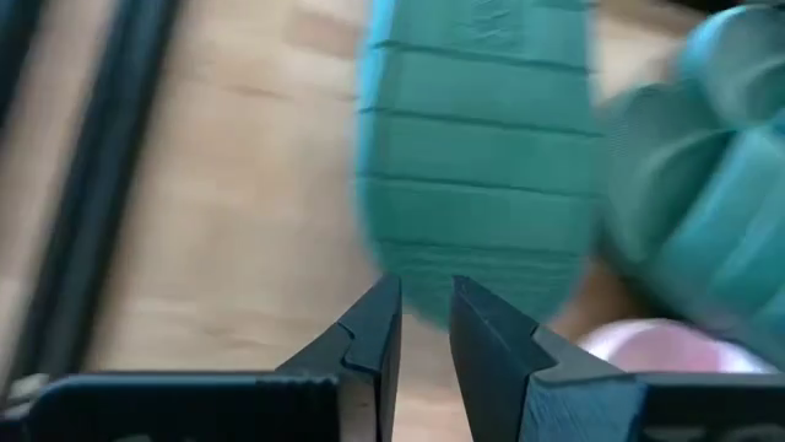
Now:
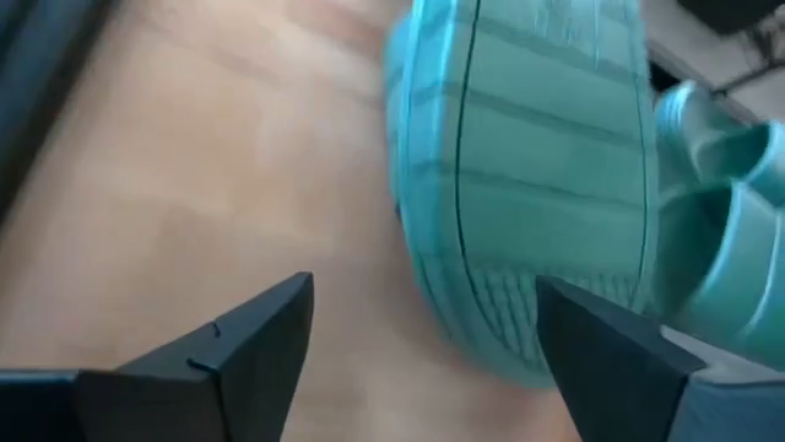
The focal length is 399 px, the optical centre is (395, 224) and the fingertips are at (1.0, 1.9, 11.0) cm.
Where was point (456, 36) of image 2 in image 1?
[383, 64]
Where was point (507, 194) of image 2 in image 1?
[434, 185]
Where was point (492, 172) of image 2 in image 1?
[416, 175]
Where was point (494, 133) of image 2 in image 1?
[420, 140]
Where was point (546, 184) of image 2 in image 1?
[470, 180]
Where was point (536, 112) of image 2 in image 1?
[460, 117]
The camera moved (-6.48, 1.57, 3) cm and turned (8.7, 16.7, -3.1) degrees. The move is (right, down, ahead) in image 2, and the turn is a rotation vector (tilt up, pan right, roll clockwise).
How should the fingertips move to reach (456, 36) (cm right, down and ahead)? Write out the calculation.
In image 1: (383, 64)
Lens distortion: small
With the camera's turn undone = (383, 64) rotated by (-8.7, -16.7, 3.1) degrees = (273, 122)
Shift in x = 273 − 456 = -183 px
Pixels from centre = 273 − 395 = -122 px
Depth = (focal length × move right − pixels from centre × move ahead) / shift = (399 × (-6.48) − (-122) × 3) / (-183) = (-2585.52 − (-366)) / (-183) = -2219.52 / (-183) = 12.1 cm
Right of the camera = (x − centre x) × depth / focal length = (456 − 395) × 12.1 / 399 = 1.8 cm
Down from the camera = (y − centre y) × depth / focal length = (36 − 224) × 12.1 / 399 = -5.7 cm
Offset = (right, down, depth) − fingertips = (1.8, -5.7, 12.1) − (1.0, 1.9, 11.0) = (0.8, -7.6, 1.1) cm
Would the fingertips close on that exact spot? no
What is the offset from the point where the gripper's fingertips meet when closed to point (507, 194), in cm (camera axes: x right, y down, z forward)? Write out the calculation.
In image 1: (434, 185)
Lens distortion: small
With the camera's turn undone = (434, 185) rotated by (-8.7, -16.7, 3.1) degrees = (317, 245)
Shift in x = 317 − 507 = -190 px
Pixels from centre = 317 − 395 = -78 px
Depth = (focal length × move right − pixels from centre × move ahead) / shift = (399 × (-6.48) − (-78) × 3) / (-190) = (-2585.52 − (-234)) / (-190) = -2351.52 / (-190) = 12.4 cm
Right of the camera = (x − centre x) × depth / focal length = (507 − 395) × 12.4 / 399 = 3.5 cm
Down from the camera = (y − centre y) × depth / focal length = (194 − 224) × 12.4 / 399 = -0.9 cm
Offset = (right, down, depth) − fingertips = (3.5, -0.9, 12.4) − (1.0, 1.9, 11.0) = (2.5, -2.8, 1.4) cm
Would the fingertips close on that exact spot? no
